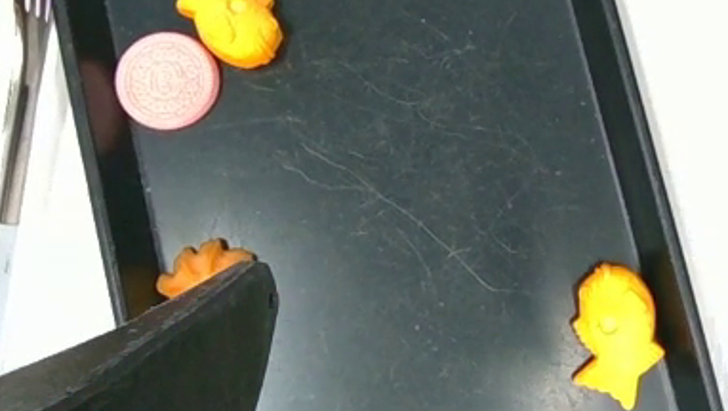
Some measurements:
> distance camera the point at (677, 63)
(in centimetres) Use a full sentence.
From the lens, the point at (677, 63) is about 37.2 cm away.
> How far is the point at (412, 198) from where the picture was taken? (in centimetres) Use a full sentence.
Measured from the camera, the point at (412, 198) is 38.1 cm away.
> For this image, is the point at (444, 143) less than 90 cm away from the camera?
yes
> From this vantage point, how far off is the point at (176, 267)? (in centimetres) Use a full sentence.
The point at (176, 267) lies at roughly 38.8 cm from the camera.
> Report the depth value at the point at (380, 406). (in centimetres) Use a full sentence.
Measured from the camera, the point at (380, 406) is 37.5 cm away.
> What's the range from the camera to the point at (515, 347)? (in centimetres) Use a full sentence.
Looking through the camera, the point at (515, 347) is about 36.9 cm away.
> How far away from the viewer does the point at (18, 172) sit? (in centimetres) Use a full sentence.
The range from the camera to the point at (18, 172) is 38.8 cm.
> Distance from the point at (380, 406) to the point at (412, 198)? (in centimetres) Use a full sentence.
The segment joining the point at (412, 198) and the point at (380, 406) has a length of 9.4 cm.
